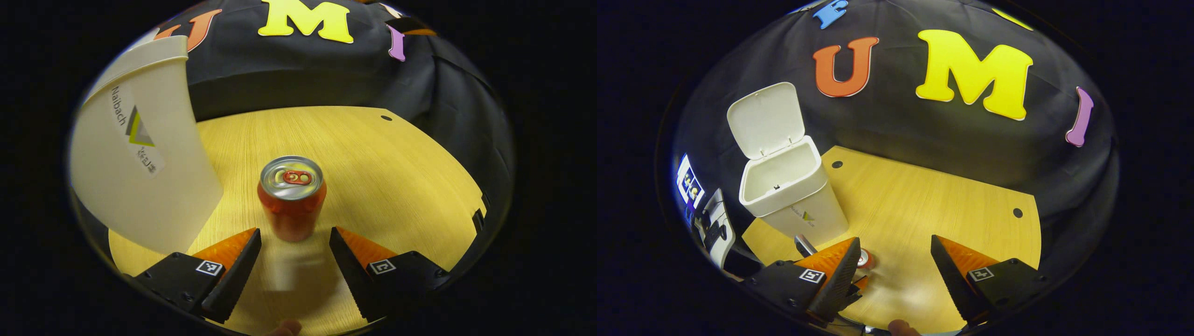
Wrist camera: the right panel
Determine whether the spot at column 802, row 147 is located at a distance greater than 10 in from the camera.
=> Yep.
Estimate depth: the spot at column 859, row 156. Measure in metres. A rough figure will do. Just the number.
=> 0.75
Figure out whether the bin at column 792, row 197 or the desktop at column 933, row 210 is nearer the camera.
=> bin
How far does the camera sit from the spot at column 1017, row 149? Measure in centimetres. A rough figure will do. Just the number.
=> 40
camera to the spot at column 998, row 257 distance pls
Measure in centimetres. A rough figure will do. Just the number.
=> 33
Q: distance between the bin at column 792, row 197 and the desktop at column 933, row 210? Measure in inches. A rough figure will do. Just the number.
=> 17
